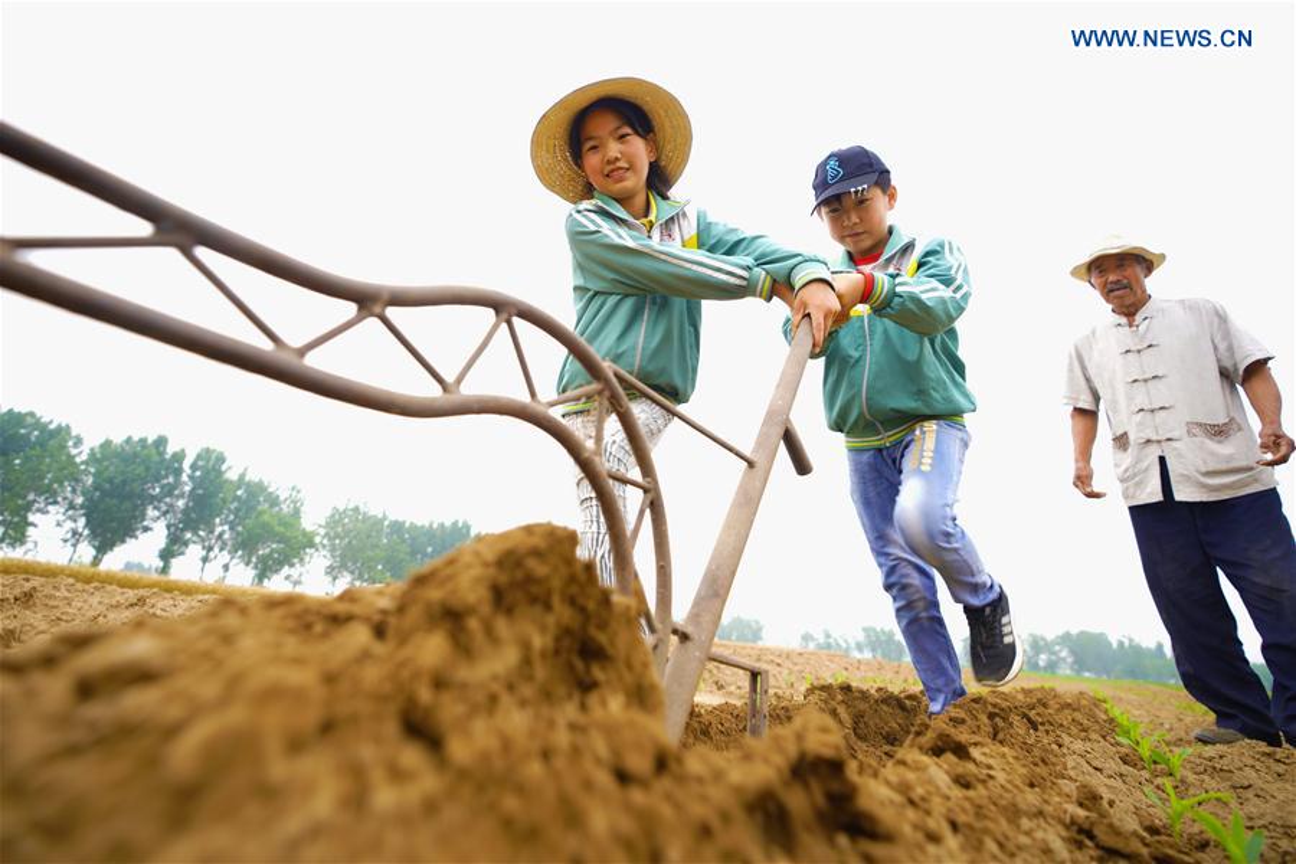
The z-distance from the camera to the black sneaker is 1.81 m.
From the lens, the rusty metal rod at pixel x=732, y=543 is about 1.33 m away.
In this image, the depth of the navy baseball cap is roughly 1.97 m.
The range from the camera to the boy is 1.95 m.
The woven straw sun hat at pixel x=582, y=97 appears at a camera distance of 1.76 m.
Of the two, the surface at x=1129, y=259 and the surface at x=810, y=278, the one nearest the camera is the surface at x=810, y=278.
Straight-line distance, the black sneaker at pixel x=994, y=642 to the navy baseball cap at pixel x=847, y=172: 1.18 m.
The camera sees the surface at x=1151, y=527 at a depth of 2.13 m.
